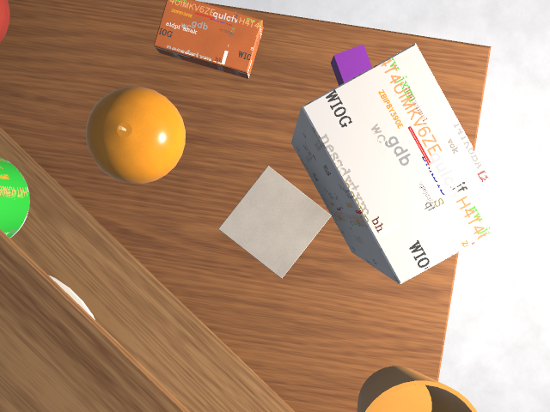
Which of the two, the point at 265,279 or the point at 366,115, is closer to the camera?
the point at 366,115

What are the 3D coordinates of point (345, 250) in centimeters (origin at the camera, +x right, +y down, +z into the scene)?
(5.8, 3.6, 44.3)

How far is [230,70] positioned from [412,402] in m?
0.305

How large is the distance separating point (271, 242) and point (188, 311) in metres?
0.105

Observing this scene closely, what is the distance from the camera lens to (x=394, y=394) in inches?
17.32

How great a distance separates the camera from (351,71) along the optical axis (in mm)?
417

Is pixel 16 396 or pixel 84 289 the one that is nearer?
pixel 16 396

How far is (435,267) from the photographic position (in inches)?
17.45

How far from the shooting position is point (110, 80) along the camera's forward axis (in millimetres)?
442

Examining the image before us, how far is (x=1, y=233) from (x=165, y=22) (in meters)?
0.214

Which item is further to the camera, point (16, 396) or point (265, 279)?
point (265, 279)

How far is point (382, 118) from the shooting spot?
10.67 inches

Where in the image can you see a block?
(350,63)

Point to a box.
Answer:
(209, 36)

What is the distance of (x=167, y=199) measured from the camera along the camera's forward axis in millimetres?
442

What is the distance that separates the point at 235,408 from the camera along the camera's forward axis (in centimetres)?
43.8

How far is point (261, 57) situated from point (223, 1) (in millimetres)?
819

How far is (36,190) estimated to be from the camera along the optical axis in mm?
436

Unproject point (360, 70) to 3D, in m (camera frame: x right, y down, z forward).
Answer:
(0.066, -0.104, 0.417)
